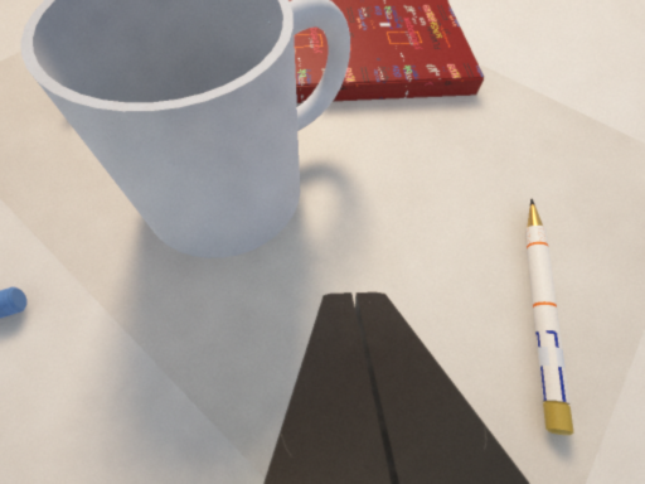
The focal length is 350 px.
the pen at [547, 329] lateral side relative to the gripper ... right
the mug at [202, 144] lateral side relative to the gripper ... left
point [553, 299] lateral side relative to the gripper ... right
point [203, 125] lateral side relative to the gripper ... left
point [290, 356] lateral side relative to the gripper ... left
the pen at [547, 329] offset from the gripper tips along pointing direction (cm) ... 3
